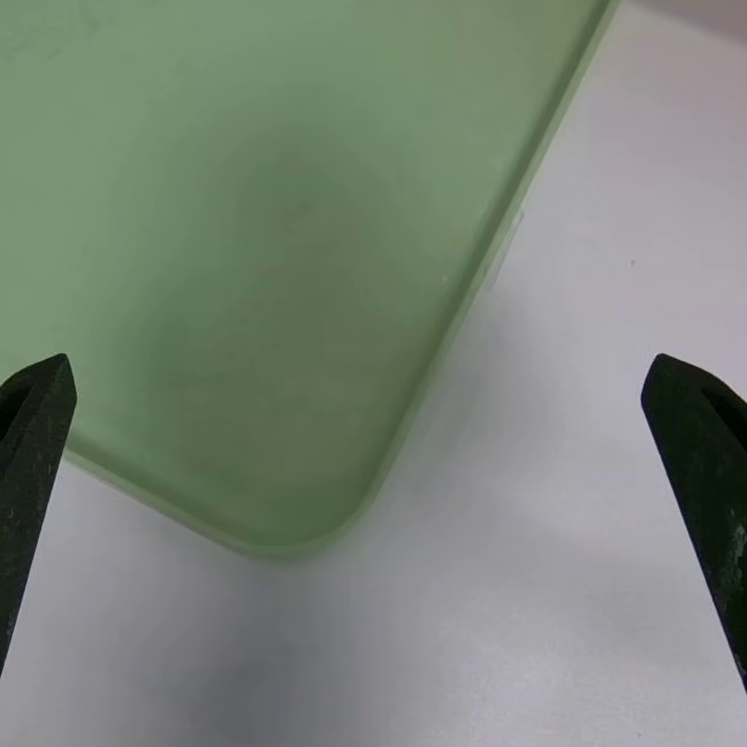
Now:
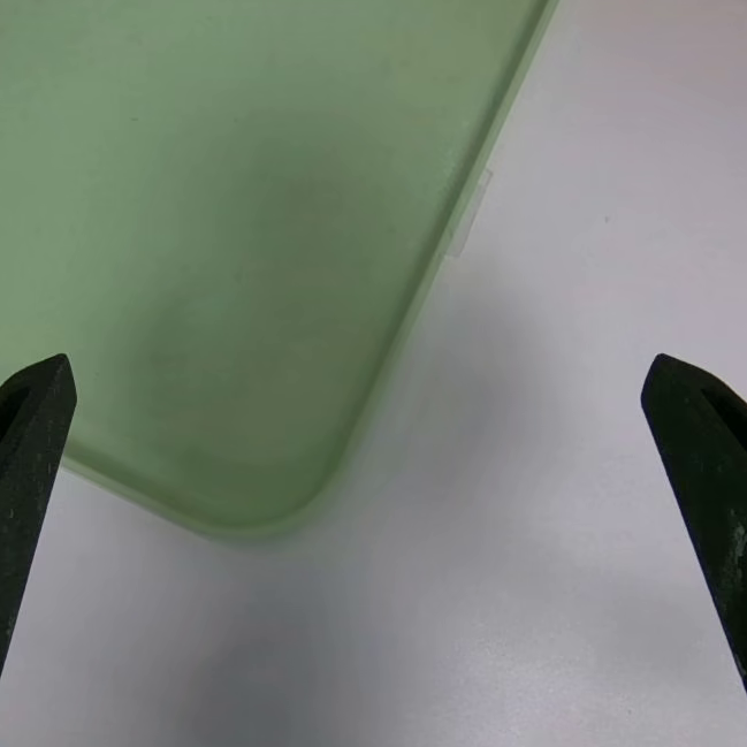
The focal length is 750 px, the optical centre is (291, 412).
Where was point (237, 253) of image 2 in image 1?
[275, 277]
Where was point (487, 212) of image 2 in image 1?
[519, 249]
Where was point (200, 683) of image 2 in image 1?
[219, 693]
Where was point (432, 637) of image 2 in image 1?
[447, 659]
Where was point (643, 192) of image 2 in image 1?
[671, 238]
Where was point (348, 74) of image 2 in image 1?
[389, 109]
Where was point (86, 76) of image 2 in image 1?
[136, 98]
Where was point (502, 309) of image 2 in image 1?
[529, 343]
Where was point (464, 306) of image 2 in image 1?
[492, 339]
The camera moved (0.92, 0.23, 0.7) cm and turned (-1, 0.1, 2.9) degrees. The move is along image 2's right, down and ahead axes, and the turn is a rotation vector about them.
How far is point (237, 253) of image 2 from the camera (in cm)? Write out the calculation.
Match in image 1: (275, 277)
Lens distortion: small
Without the rotation = (275, 277) rotated by (1, -0.1, -2.9) degrees = (266, 264)
Shift in x = 266 - 237 = 29 px
Pixels from centre = 266 - 291 = -25 px
Depth = (focal length * move right - pixels from centre * move ahead) / shift = (750 * 0.92 - (-25) * 0.7) / 29 = (690 - (-17.5)) / 29 = 707.5 / 29 = 24.4 cm
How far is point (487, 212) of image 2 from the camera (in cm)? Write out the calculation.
Match in image 1: (519, 249)
Lens distortion: small
Without the rotation = (519, 249) rotated by (1, -0.1, -2.9) degrees = (510, 224)
Shift in x = 510 - 487 = 23 px
Pixels from centre = 510 - 291 = 219 px
Depth = (focal length * move right - pixels from centre * move ahead) / shift = (750 * 0.92 - 219 * 0.7) / 23 = (690 - 153.3) / 23 = 536.7 / 23 = 23.3 cm
